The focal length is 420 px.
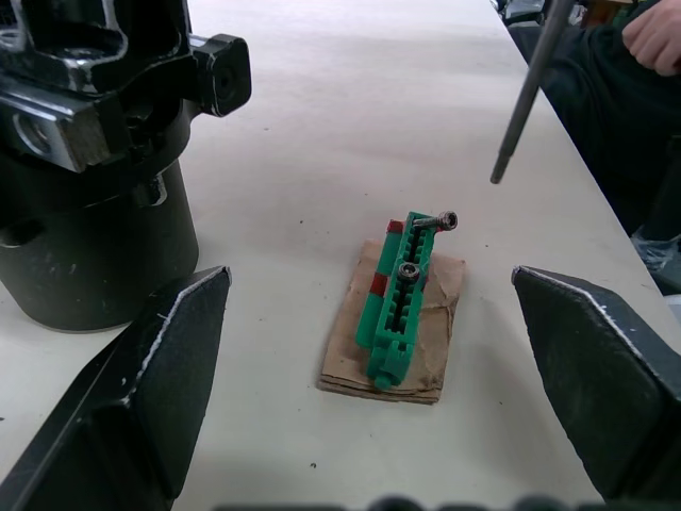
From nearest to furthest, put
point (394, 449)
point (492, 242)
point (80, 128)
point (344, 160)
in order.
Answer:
point (80, 128) < point (394, 449) < point (492, 242) < point (344, 160)

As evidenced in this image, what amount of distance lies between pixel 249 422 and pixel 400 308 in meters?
0.042

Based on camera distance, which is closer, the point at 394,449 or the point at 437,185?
the point at 394,449

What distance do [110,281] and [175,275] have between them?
0.018 m

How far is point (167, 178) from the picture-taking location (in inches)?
3.81

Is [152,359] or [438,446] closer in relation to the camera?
[152,359]

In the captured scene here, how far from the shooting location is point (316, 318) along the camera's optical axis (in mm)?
107

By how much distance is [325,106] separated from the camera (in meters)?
0.196

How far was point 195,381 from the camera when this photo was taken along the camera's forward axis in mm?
78

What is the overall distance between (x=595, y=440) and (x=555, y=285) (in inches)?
1.10

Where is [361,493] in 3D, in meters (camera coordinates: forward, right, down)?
(0.078, 0.004, 0.045)

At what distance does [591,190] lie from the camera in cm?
15.8

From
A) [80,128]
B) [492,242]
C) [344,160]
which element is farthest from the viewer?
[344,160]

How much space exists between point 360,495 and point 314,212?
8.5 cm

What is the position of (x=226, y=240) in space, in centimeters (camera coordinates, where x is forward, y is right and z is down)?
(12.5, -3.3, -0.5)

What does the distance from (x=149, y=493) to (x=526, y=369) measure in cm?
8.2

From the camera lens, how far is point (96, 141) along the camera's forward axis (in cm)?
6.3

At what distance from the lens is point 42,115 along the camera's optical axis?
59 millimetres

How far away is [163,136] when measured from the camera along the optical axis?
0.081 metres

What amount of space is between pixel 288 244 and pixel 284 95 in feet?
0.356

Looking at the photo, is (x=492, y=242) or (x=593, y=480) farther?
(x=492, y=242)

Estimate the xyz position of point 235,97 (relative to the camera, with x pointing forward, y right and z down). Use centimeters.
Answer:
(8.0, -2.0, -3.0)

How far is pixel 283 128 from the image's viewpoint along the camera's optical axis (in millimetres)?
179
